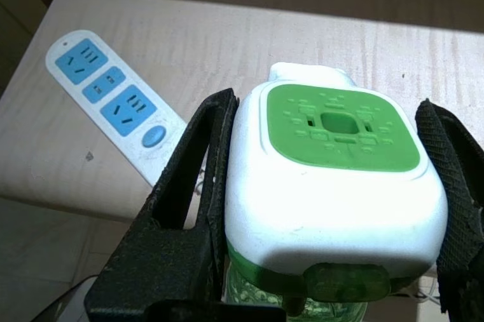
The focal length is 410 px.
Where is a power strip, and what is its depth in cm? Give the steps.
Position in the image: (109, 96)
Edge pixels: (94, 122), (142, 79)
Apparent size = √((142 - 94)² + (122 - 79)²) = 64 px
Real size ≈ 5.5 cm
Distance from the camera = focal length × real size / apparent size = 410 × 5.5 / 64 = 35.2 cm
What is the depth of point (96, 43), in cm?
39.2
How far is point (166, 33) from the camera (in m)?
0.395
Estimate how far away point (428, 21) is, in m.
0.384
